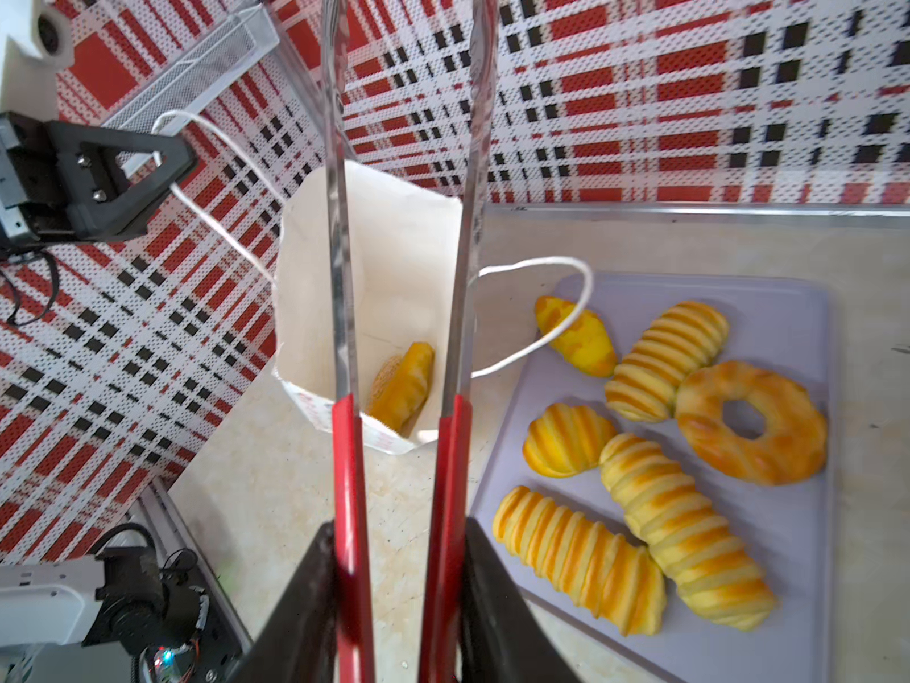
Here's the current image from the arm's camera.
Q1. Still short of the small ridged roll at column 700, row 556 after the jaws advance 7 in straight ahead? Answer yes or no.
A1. no

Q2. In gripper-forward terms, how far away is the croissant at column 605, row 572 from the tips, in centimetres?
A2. about 13.2 cm

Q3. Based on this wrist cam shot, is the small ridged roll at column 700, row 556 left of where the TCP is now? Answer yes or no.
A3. no

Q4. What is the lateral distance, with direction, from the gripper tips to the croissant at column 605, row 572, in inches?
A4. right 6.7 in

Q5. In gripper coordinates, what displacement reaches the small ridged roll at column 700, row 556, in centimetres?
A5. right 22.5 cm, down 17.7 cm and forward 11.9 cm

